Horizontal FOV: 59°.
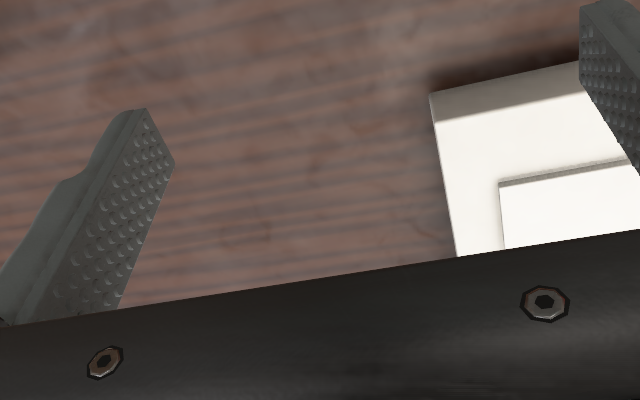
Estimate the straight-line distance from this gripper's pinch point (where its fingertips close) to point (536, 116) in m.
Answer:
0.196

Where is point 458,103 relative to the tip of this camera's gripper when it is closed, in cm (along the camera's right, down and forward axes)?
(7.0, -2.7, 17.6)

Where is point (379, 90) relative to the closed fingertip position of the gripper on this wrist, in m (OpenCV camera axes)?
(0.027, -0.038, 0.195)

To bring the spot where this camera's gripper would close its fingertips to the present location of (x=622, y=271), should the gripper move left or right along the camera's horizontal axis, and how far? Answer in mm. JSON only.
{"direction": "right", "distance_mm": 22}

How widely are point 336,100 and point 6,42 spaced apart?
7.75 inches

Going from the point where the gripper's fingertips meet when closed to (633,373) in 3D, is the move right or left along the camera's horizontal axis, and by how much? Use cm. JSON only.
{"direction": "right", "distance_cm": 1.9}

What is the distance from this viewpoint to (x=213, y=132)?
36.9cm

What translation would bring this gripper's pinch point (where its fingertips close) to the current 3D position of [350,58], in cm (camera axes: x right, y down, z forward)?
(0.9, -5.4, 18.2)

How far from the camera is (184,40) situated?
329 mm

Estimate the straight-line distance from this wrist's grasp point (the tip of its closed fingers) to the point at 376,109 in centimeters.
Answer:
20.7

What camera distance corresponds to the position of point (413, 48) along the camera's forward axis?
0.327m

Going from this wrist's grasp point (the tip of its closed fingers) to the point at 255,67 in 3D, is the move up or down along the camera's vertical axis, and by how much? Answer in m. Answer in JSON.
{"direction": "up", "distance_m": 0.051}

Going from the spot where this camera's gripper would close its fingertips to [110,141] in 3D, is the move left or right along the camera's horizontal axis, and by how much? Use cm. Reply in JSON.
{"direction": "left", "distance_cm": 6.1}

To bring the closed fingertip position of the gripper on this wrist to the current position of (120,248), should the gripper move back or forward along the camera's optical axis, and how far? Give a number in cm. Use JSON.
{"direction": "back", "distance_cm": 2.0}

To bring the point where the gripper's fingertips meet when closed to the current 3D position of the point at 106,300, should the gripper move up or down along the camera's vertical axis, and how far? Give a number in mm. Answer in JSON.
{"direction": "down", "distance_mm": 49}

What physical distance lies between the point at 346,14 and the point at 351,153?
94 millimetres

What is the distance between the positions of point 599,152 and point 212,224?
0.855 feet

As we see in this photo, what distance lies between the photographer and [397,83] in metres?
0.341

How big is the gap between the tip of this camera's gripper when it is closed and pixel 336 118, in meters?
0.210

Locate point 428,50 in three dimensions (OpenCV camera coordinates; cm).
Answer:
(6.2, -8.6, 32.7)
